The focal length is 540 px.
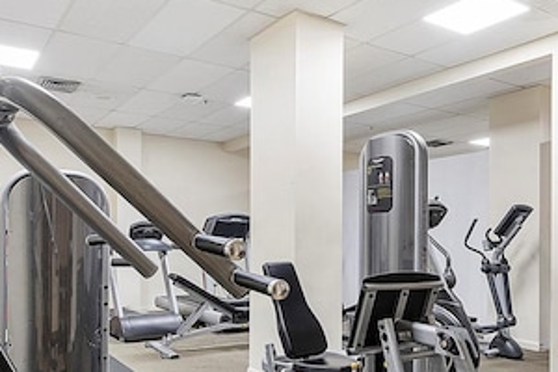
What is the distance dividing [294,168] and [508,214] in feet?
8.48

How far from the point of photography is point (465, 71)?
5442 mm

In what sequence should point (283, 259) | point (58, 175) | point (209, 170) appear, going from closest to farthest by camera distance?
point (58, 175) < point (283, 259) < point (209, 170)

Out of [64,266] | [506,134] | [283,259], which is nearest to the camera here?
[64,266]

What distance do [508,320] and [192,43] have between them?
4.05m

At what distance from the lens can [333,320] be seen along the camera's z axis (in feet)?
13.8

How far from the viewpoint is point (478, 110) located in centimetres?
709

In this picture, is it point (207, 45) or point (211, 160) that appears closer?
point (207, 45)

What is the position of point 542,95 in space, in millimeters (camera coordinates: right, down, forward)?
(2855, -945, 6207)

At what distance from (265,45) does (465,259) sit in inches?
173

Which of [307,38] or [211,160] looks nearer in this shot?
[307,38]

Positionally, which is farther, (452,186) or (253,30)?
(452,186)

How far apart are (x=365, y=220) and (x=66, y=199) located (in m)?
2.84

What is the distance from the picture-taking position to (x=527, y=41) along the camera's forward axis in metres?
4.91

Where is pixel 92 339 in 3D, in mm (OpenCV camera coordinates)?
(-912, 749, 2508)

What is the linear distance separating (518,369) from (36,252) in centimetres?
438

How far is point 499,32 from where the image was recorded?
4.69m

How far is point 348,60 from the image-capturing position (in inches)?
209

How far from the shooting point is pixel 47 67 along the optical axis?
5.43m

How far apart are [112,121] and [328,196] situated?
444 cm

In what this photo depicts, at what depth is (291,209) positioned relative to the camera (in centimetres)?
412

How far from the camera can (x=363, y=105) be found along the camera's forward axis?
670cm

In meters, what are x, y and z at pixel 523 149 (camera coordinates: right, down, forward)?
(2.70, -0.37, 6.23)
